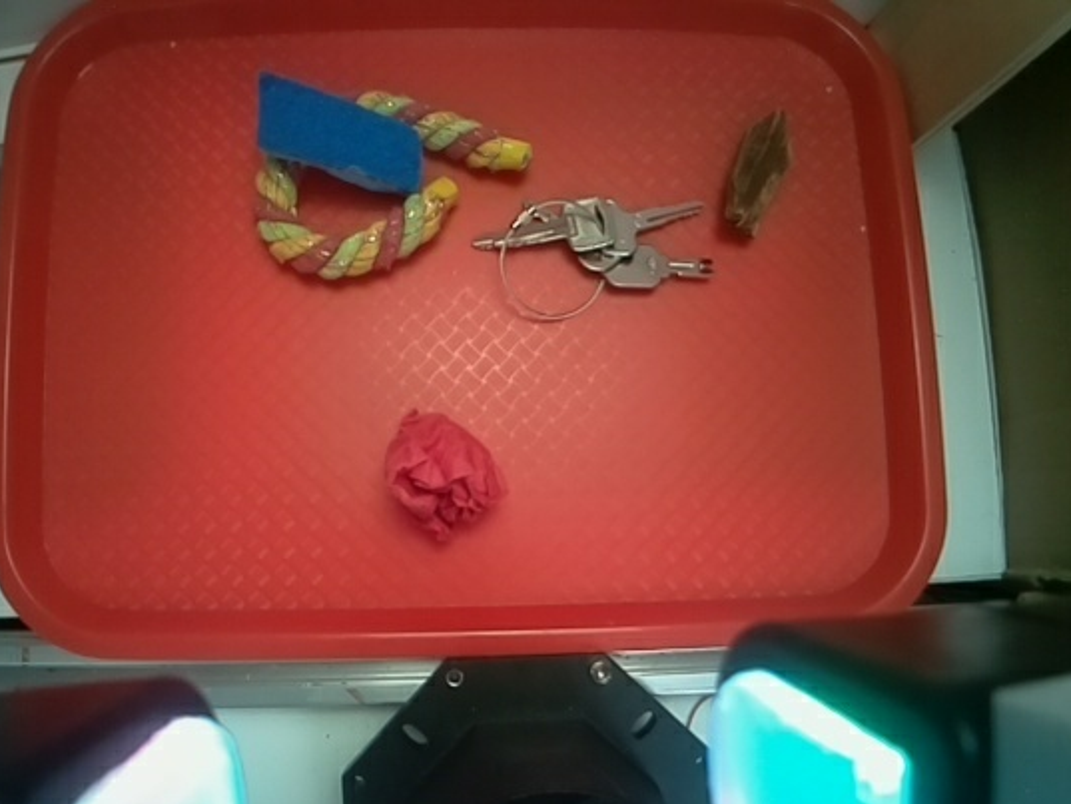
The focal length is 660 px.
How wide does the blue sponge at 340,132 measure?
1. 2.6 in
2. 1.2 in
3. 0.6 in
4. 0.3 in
2
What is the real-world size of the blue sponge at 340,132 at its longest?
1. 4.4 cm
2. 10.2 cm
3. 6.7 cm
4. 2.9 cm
3
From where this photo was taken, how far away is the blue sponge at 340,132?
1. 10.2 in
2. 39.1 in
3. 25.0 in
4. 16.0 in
1
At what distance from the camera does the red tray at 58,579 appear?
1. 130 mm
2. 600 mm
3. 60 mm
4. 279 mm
4
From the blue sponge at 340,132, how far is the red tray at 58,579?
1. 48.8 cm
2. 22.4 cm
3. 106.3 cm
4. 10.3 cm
2
